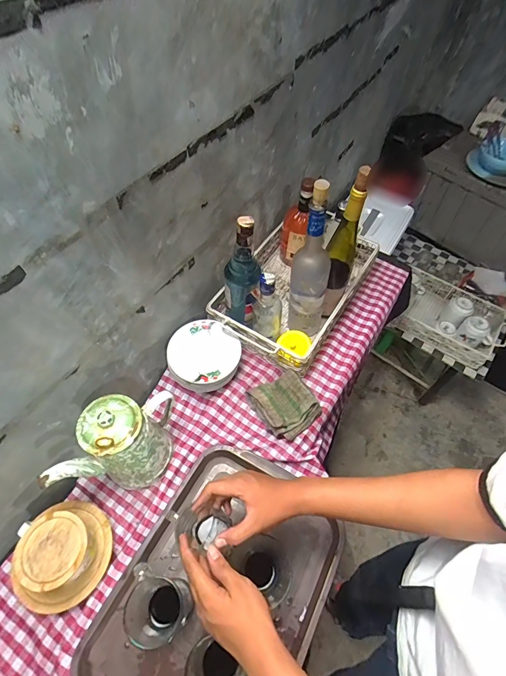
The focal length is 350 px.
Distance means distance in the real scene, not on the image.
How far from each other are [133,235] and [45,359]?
219mm

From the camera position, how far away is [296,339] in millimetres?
765

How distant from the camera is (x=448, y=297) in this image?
136.5 cm

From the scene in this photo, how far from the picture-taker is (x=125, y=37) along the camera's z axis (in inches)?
14.62

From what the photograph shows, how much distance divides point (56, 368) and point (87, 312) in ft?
0.307

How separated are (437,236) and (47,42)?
5.667 feet

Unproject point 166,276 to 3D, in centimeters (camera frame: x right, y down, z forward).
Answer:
(-16.2, -11.4, 64.5)

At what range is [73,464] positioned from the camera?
53.5 centimetres

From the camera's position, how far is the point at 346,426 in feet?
4.924

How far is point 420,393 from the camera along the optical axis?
5.176 feet

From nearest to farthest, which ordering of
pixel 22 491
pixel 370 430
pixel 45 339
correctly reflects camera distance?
pixel 45 339
pixel 22 491
pixel 370 430

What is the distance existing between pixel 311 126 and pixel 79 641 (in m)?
1.152

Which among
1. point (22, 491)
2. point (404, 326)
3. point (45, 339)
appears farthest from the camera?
point (404, 326)

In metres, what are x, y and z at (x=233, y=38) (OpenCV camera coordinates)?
(-0.028, -0.424, 0.491)

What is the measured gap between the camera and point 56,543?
523 millimetres

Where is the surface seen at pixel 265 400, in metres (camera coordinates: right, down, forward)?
(0.026, 0.126, 0.698)

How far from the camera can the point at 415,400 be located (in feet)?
5.220

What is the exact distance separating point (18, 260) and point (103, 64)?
0.754 ft

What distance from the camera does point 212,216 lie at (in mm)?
672

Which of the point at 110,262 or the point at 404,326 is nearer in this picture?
the point at 110,262

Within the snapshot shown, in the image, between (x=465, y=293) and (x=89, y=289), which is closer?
(x=89, y=289)

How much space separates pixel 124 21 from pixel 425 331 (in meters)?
1.188

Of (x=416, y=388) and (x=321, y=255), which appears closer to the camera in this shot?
(x=321, y=255)
